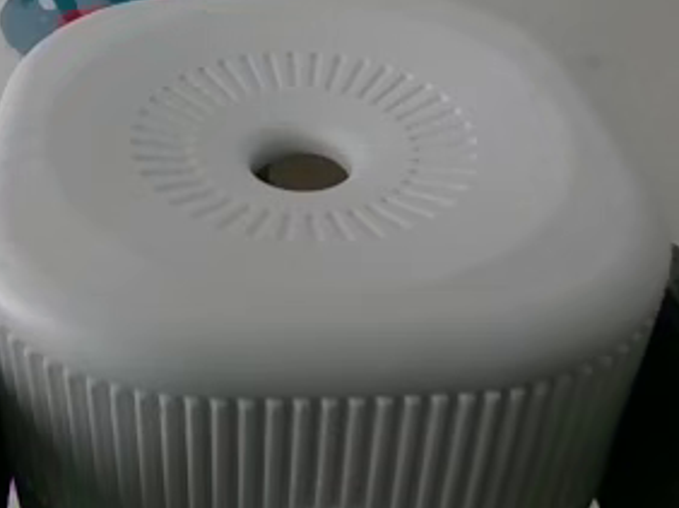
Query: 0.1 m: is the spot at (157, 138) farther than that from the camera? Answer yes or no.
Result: no
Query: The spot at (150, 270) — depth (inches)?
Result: about 2.6 in
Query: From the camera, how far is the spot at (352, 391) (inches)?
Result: about 2.6 in
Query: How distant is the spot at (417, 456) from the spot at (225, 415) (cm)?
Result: about 1.5 cm
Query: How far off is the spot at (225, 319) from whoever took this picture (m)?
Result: about 0.063 m
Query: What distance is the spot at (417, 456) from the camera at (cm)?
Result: about 7.1 cm
